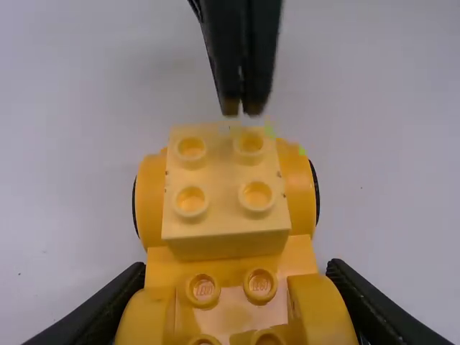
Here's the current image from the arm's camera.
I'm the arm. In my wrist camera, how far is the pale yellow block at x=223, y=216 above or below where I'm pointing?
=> I'd say 0.033 metres up.
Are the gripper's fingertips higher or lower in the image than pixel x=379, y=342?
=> The gripper's fingertips are higher in the image.
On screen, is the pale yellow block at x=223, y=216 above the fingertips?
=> Yes.
